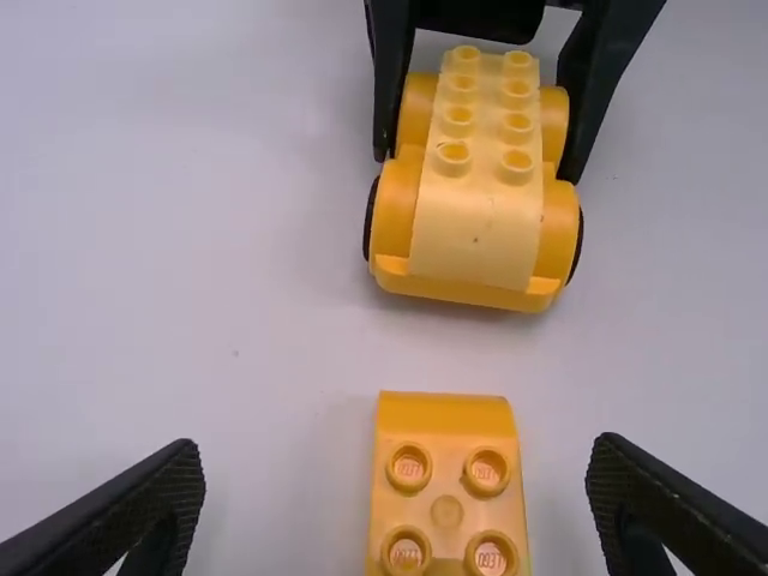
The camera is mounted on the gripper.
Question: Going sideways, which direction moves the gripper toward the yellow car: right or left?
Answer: Right.

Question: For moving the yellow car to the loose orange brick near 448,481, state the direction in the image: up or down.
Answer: Down.

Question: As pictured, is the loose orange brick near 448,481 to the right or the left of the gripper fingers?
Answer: Right.

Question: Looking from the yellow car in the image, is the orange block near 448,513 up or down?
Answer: Down.

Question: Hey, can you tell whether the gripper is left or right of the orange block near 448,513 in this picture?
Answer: Left.

